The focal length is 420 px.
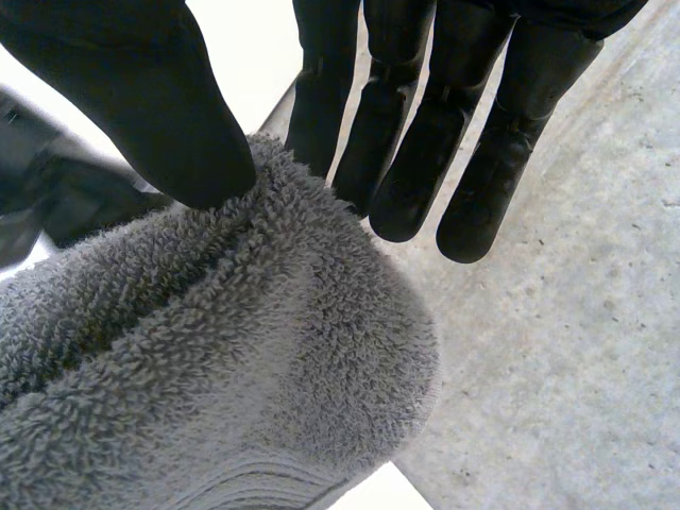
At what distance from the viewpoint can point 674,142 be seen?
598 millimetres

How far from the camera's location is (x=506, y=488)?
1.974 ft

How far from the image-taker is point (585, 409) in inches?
22.76

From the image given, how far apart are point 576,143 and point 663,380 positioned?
0.36 m

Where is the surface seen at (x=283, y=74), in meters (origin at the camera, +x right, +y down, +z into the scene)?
(-0.124, -0.411, 0.971)

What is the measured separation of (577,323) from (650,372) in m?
0.10

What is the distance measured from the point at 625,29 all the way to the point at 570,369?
54.2 centimetres

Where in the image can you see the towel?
(213,361)

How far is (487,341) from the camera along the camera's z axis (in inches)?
25.91

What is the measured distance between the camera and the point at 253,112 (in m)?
0.96

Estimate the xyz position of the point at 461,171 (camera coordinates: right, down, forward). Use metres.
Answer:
(0.221, -0.141, 0.738)

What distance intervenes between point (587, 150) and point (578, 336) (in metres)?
0.29

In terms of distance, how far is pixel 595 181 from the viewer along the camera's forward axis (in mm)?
634

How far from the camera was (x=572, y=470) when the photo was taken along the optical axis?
1.871ft

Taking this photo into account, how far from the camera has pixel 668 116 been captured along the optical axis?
23.92 inches
